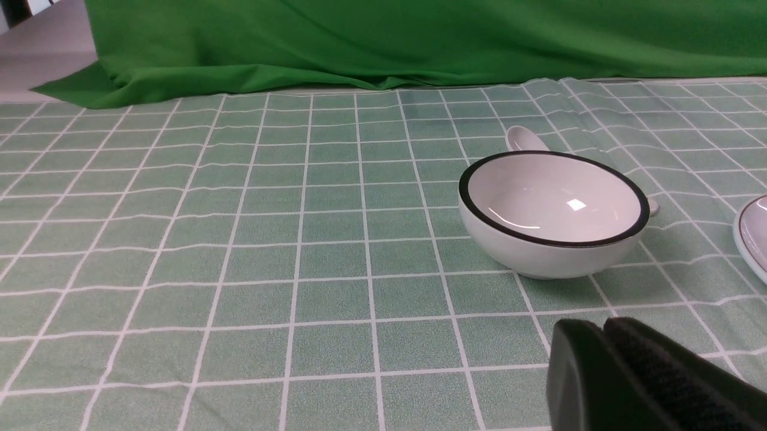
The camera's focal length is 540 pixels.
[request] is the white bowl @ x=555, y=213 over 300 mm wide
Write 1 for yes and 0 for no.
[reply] 0
